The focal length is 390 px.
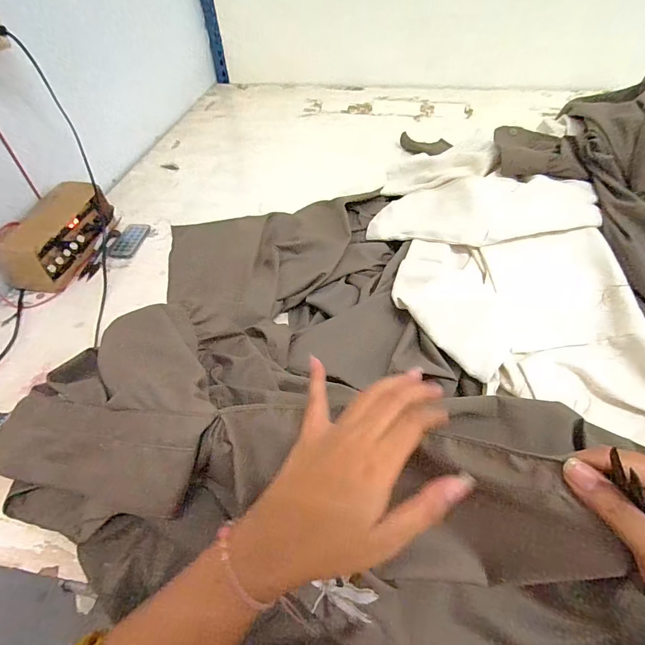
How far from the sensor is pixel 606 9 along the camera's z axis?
960mm

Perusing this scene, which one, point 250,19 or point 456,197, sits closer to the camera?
point 456,197

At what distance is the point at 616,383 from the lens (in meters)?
0.412

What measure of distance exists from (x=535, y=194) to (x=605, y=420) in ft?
0.874

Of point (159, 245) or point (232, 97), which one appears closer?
point (159, 245)

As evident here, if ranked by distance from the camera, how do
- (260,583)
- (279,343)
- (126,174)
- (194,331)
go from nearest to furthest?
(260,583) → (194,331) → (279,343) → (126,174)

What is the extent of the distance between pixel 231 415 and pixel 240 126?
0.868m

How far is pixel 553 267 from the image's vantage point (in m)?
0.445

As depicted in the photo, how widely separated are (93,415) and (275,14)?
3.736 ft

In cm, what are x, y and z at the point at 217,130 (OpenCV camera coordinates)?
(-25.5, -46.7, 93.8)

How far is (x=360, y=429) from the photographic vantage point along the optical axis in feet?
0.816

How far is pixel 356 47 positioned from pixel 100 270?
1003 millimetres

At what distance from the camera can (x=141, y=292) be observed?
1.857 feet

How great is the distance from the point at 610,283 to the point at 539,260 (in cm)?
7.6

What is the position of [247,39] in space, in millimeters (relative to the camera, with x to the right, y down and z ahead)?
(-203, -769, 1048)

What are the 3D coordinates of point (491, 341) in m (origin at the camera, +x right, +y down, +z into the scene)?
(0.185, 0.020, 0.423)

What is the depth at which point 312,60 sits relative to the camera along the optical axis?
1.141m

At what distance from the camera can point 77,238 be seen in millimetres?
605

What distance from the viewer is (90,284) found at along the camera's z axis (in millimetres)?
576

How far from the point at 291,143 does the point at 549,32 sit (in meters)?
0.781

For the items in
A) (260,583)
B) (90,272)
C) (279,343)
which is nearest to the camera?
(260,583)

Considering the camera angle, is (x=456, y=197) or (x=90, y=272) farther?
(x=90, y=272)

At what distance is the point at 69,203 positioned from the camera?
604 mm
